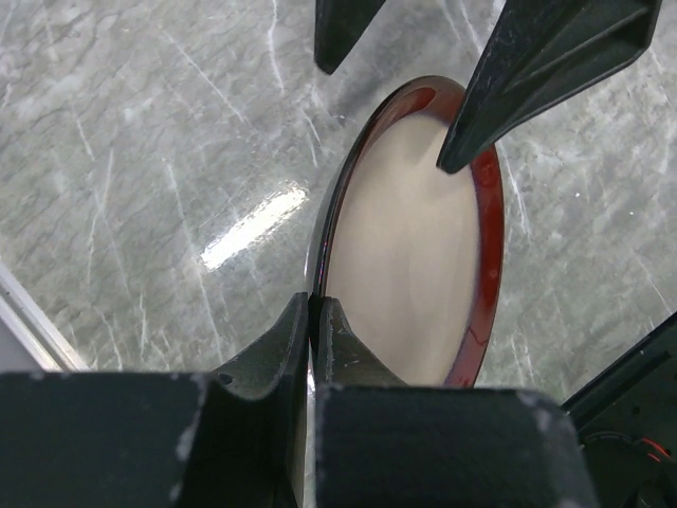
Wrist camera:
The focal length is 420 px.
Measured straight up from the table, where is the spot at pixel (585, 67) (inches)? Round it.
6 in
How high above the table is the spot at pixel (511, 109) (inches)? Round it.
6 in
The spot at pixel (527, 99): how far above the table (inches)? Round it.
6 in
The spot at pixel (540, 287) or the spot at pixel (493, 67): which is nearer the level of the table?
The spot at pixel (540, 287)
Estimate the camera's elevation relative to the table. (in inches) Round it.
12 in
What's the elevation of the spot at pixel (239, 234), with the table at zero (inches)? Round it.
0 in
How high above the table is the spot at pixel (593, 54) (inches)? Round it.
6 in
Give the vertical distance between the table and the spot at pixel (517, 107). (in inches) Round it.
6 in
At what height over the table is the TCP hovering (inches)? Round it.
6 in
